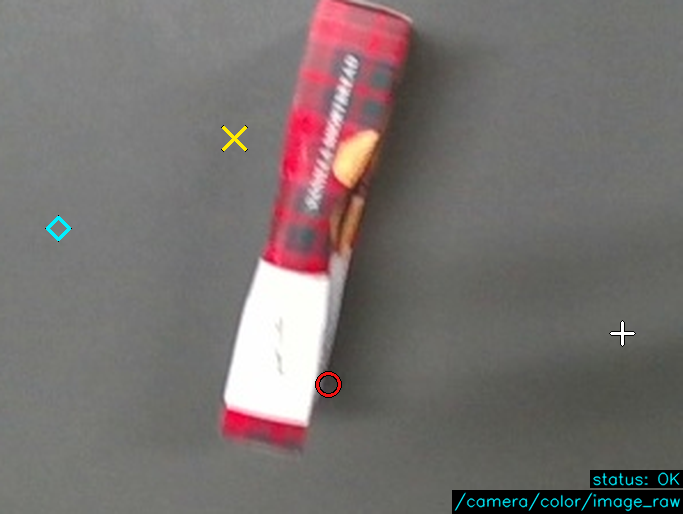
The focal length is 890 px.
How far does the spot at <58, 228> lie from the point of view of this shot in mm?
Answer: roughly 508 millimetres
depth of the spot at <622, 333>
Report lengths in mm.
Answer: roughly 506 millimetres
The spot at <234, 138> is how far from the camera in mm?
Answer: roughly 494 millimetres
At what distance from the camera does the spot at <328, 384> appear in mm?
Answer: roughly 519 millimetres
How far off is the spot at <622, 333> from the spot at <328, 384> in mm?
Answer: roughly 171 millimetres
